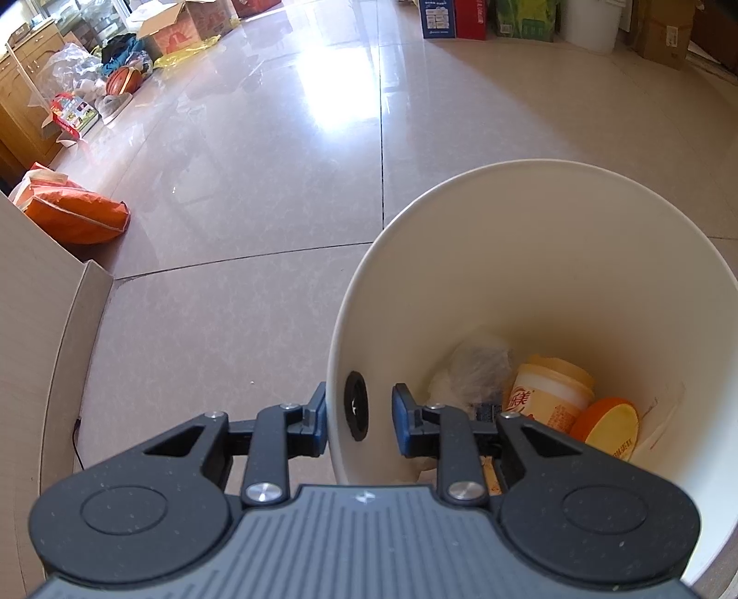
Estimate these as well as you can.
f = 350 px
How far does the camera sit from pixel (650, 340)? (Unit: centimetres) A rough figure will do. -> 17 centimetres
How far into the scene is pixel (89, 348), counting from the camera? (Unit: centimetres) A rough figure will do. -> 51 centimetres
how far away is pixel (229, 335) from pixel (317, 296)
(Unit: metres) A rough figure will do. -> 0.14 metres
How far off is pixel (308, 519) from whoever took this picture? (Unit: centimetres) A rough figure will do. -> 6 centimetres
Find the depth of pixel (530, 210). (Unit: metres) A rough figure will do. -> 0.18 metres
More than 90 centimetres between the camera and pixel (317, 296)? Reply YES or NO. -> NO
